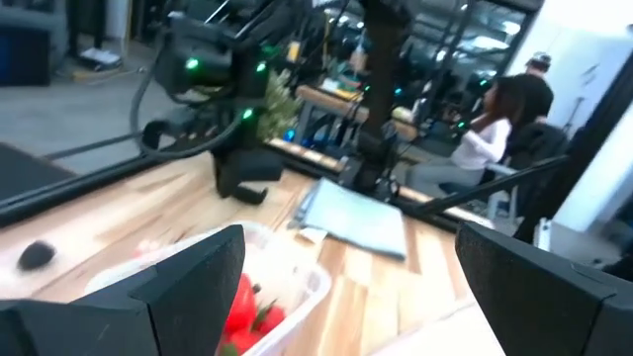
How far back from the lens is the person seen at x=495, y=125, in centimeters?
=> Roughly 215.9 centimeters.
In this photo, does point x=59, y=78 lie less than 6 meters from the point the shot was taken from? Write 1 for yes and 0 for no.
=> 1
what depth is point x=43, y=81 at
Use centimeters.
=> 285.2 centimeters from the camera.
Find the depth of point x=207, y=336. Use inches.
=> That's 3.2 inches.
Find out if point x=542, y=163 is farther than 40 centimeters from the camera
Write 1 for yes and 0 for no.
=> 1
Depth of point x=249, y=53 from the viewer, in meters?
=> Point x=249, y=53 sits about 0.357 meters away.
